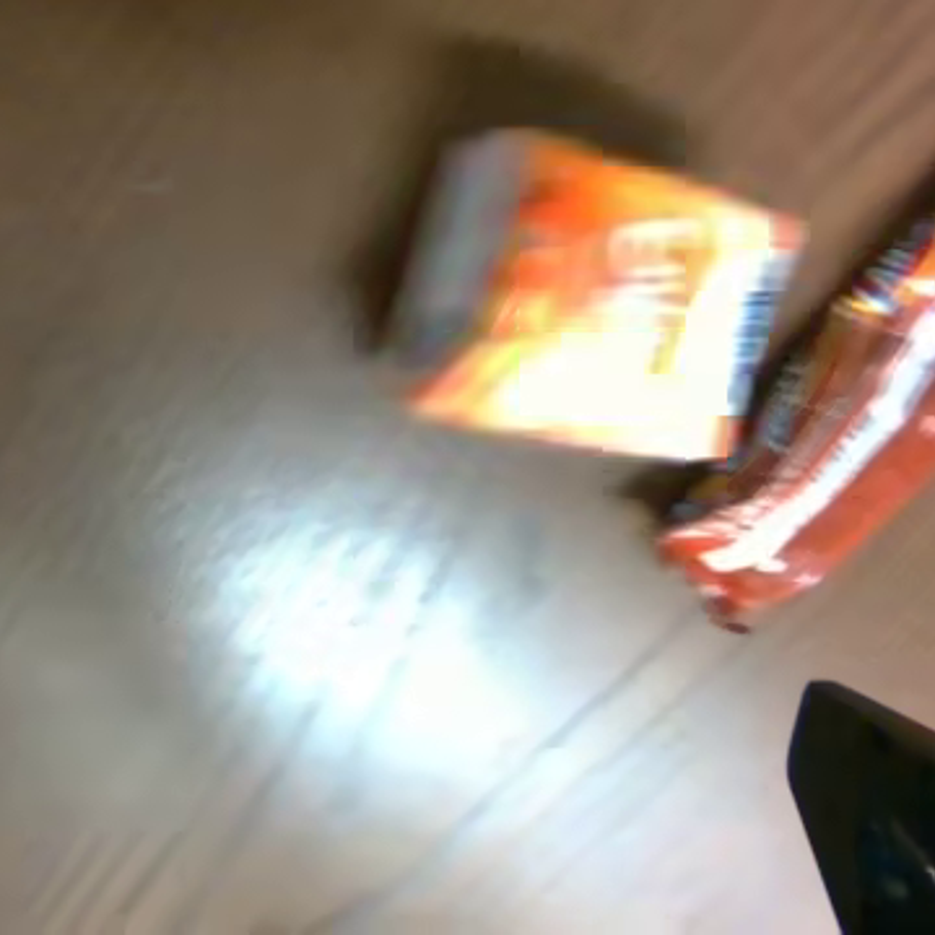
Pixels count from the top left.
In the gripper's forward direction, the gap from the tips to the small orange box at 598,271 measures 8 cm.
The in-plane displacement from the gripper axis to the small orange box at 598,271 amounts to 5 cm to the right and 4 cm up.
